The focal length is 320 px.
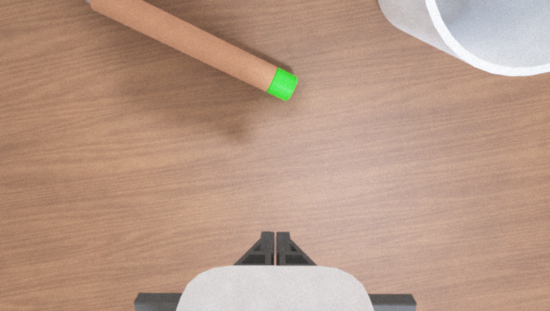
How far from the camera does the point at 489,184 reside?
24.7 centimetres

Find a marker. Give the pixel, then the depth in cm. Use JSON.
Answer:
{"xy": [198, 45], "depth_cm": 18.7}

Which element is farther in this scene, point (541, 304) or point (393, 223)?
point (541, 304)

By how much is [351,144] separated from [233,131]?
8.5 centimetres

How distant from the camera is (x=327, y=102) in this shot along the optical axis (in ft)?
0.718

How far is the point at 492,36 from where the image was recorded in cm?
16.1

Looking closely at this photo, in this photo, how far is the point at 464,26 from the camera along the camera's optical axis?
183 mm

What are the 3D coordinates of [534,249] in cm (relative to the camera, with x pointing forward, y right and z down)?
(27.2, 22.0, 8.0)

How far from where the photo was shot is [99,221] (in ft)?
0.812

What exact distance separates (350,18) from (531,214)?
0.215 m

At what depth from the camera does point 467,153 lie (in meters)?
0.237

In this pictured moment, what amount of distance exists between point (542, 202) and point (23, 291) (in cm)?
43.0

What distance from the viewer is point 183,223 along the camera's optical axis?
25.1cm

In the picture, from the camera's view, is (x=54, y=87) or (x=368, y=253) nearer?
(x=54, y=87)

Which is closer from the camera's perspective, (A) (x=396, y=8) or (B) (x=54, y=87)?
(A) (x=396, y=8)

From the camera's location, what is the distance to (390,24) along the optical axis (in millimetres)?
202

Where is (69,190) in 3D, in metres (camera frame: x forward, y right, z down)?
(0.237, -0.151, 0.026)

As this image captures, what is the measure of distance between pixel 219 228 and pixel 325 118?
11.9cm
